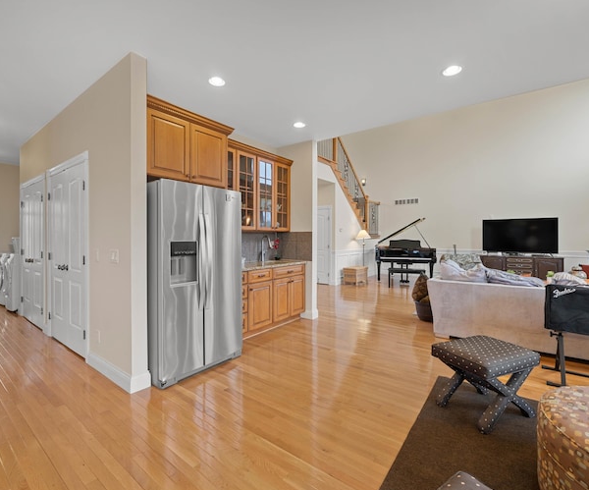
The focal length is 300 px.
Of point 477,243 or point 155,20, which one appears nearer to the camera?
point 155,20

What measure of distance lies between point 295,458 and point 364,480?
0.40m

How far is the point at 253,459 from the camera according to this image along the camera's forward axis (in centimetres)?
178

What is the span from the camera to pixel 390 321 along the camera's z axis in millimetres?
4599

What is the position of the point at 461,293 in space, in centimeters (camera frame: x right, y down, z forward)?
(203, 58, 365)

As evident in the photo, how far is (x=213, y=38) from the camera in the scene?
2.23 m

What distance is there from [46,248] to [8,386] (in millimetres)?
1991

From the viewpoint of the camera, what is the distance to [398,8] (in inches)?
76.4

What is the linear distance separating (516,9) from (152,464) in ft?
11.8

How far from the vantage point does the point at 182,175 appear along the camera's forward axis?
9.98 ft

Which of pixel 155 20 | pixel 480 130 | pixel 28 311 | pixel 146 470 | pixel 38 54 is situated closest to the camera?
pixel 146 470

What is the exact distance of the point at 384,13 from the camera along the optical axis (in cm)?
198

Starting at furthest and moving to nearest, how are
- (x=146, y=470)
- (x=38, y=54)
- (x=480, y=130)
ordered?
(x=480, y=130), (x=38, y=54), (x=146, y=470)

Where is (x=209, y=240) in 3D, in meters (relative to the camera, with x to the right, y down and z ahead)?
(-0.84, -0.05, 2.95)

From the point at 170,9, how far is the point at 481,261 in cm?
830

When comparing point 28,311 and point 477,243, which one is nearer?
point 28,311

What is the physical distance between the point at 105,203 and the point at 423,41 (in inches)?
119

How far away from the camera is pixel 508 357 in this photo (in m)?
2.07

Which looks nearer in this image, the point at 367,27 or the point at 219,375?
the point at 367,27

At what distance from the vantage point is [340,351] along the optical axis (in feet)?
11.3

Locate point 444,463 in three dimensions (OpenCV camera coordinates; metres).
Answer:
(0.86, 1.26, 1.75)

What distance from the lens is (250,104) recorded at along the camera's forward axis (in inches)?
133

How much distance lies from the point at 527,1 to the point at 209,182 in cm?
297
